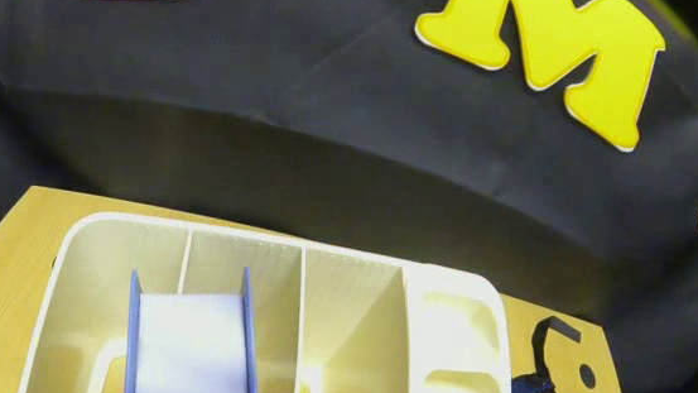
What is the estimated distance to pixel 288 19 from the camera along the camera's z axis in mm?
390

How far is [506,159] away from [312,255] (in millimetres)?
334

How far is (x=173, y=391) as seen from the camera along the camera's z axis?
8.3 cm

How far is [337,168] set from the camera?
48.8 centimetres

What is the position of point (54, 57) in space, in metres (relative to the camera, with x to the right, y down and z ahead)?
(-0.304, -0.214, 0.354)

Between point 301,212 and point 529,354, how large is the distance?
1.432 feet

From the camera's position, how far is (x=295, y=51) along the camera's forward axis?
41.0cm

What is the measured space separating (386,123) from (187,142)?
0.769 ft

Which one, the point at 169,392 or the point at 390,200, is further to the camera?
the point at 390,200

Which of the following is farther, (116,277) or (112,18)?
(112,18)

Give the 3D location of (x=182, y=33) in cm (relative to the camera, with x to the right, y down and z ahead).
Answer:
(-15.1, -21.0, 37.8)

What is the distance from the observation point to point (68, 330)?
0.200 meters

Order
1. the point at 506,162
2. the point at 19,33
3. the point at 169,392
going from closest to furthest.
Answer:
the point at 169,392, the point at 19,33, the point at 506,162

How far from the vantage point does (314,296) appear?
12.12 inches

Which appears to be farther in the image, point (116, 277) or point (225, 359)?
point (116, 277)

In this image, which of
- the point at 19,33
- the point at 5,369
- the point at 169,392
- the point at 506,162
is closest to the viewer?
the point at 169,392

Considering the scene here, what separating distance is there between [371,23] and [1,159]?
1.754ft

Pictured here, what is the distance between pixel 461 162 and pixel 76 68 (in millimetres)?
465

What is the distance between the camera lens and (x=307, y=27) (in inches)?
15.63

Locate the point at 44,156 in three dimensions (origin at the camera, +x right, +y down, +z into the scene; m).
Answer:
(-0.395, -0.090, 0.432)

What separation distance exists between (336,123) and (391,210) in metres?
0.149

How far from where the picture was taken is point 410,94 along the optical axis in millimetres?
447

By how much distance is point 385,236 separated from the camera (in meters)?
0.560
